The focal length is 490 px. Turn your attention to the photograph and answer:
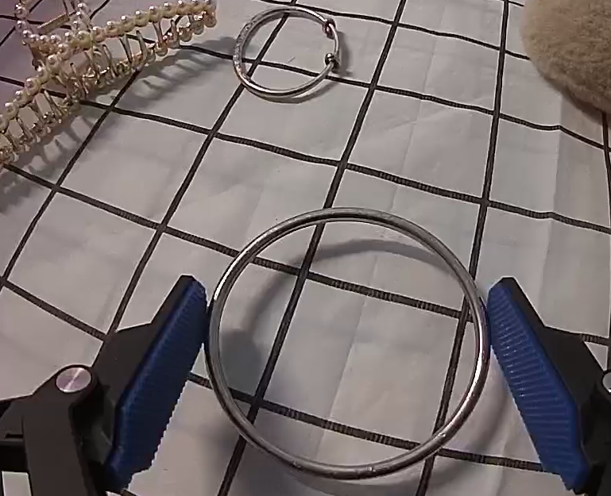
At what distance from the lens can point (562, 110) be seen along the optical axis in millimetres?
164

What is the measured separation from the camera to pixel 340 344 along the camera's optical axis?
0.434ft

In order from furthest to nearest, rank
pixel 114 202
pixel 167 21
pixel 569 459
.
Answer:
pixel 167 21, pixel 114 202, pixel 569 459

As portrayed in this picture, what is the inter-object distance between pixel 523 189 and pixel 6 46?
0.242 meters

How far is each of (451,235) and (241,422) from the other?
82 mm

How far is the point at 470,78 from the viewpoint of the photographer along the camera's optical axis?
0.172 meters

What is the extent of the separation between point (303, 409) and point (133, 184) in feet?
0.300

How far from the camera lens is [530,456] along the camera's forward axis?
0.375 feet

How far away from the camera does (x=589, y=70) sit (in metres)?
0.146

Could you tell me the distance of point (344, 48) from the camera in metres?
0.183

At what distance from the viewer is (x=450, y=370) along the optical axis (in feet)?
0.417

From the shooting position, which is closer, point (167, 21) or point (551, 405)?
point (551, 405)

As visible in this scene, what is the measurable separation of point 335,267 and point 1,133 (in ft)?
0.412

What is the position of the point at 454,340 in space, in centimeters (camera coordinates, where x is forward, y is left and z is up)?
(13.1, -4.1, -2.7)

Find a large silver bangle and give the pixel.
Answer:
(348, 343)

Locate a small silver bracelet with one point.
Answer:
(288, 53)

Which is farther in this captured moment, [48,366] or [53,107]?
[53,107]

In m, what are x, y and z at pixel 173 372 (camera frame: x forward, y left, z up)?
(0.097, 0.027, -0.026)

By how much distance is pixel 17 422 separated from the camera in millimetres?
73
